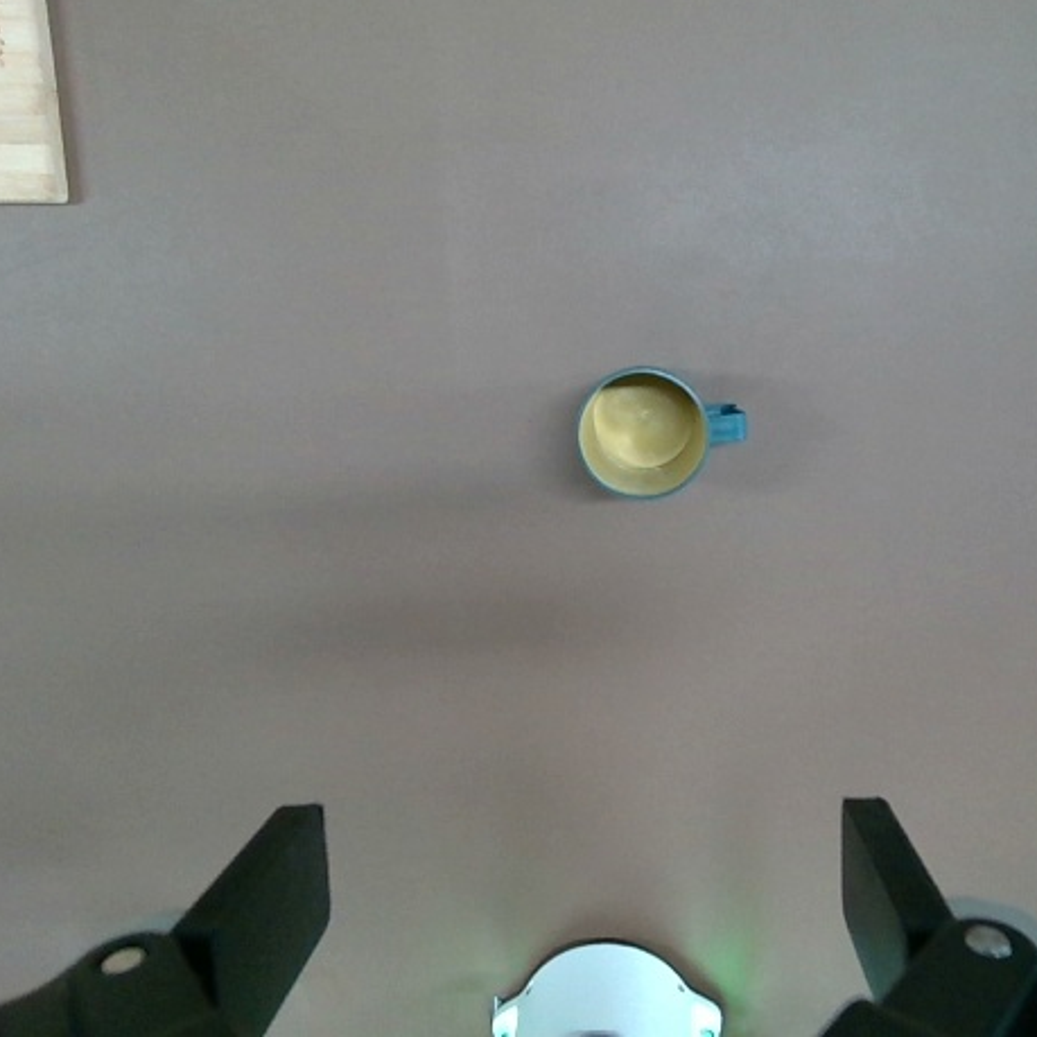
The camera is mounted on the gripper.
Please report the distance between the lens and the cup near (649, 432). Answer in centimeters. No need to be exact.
62 cm
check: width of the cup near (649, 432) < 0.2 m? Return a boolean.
true
